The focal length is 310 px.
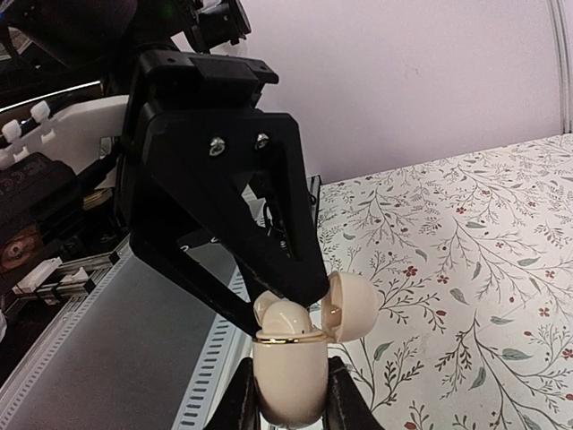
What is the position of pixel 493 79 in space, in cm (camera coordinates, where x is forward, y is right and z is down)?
(57.6, 50.1, -32.5)

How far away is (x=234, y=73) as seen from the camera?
111 mm

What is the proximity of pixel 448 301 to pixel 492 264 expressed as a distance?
0.277 ft

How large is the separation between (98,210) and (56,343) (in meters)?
3.09

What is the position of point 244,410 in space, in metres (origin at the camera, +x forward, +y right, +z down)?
(0.066, -0.011, 0.050)

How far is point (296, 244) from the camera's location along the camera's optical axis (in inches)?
4.31

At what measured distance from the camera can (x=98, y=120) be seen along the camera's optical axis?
10.0cm

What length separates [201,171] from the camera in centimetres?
9.4

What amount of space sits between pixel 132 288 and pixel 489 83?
924 mm

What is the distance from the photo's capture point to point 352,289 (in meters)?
0.09

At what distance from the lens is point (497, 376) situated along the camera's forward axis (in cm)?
20.0

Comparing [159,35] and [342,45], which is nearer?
[159,35]

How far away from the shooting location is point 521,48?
0.52 metres

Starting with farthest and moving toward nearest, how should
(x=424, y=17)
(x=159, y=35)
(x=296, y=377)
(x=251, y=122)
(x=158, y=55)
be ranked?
(x=424, y=17) → (x=159, y=35) → (x=251, y=122) → (x=158, y=55) → (x=296, y=377)

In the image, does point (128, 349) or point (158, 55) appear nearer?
point (158, 55)

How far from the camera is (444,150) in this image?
68.1cm

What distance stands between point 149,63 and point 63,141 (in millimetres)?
43

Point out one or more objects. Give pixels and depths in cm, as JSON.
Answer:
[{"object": "open charging case", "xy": [288, 377], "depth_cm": 6.9}]
